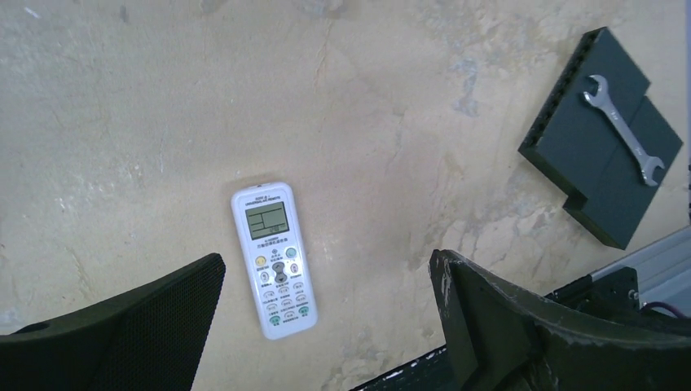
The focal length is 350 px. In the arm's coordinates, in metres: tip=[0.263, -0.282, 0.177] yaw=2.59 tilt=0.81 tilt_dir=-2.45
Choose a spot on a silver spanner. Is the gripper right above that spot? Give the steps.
Silver spanner: pixel (626, 129)
Spot straight below the gripper: (282, 213)
Error right in the image: about 0.385 m
Error up in the image: about 0.083 m
Image right, in the arm's axes = (cos(yaw), sin(yaw)) = (cos(2.59), sin(2.59)) = (-0.852, 0.524)
Image up, in the arm's axes = (-sin(yaw), cos(yaw)) = (-0.524, -0.852)
Move = error right * image right + error up * image up = 0.385 * (-0.852, 0.524) + 0.083 * (-0.524, -0.852) = (-0.372, 0.131) m
Target = tip + move = (0.263, -0.282) + (-0.372, 0.131) = (-0.109, -0.151) m
Length of the move = sqrt((-0.372)^2 + 0.131^2) = 0.394 m
Lined up (within 0.02 m)? 0.394 >= 0.02, so no
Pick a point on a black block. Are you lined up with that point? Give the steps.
Black block: pixel (603, 138)
Spot straight below the gripper: (282, 213)
Error right in the image: about 0.357 m
Error up in the image: about 0.073 m
Image right, in the arm's axes = (cos(yaw), sin(yaw)) = (cos(2.59), sin(2.59)) = (-0.852, 0.524)
Image up, in the arm's axes = (-sin(yaw), cos(yaw)) = (-0.524, -0.852)
Move = error right * image right + error up * image up = 0.357 * (-0.852, 0.524) + 0.073 * (-0.524, -0.852) = (-0.342, 0.125) m
Target = tip + move = (0.263, -0.282) + (-0.342, 0.125) = (-0.079, -0.157) m
Length of the move = sqrt((-0.342)^2 + 0.125^2) = 0.364 m
Lined up (within 0.02 m)? 0.364 >= 0.02, so no
